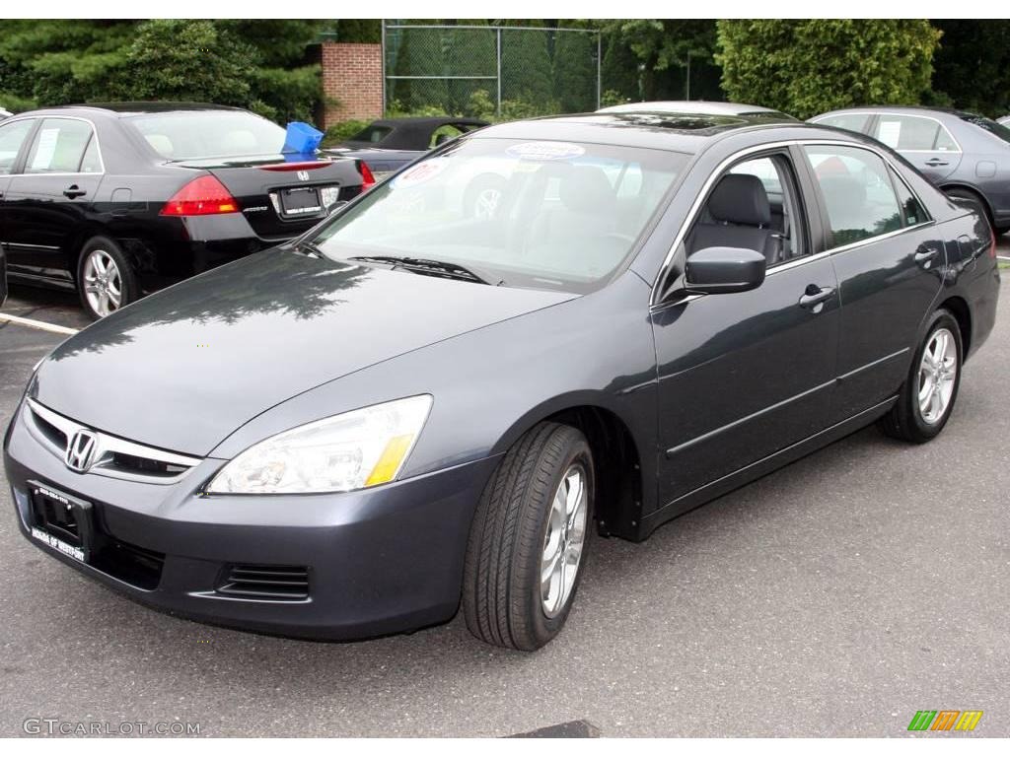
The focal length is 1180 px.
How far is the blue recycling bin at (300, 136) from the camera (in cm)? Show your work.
Endpoints: (284, 137), (323, 137)
Physical size ≈ 27.4 cm
Size in pixels = 323 − 284 = 39 px
Distance from the camera = focal length × physical size ÷ size in pixels = 1180 × 27.4 ÷ 39 = 829.0 cm
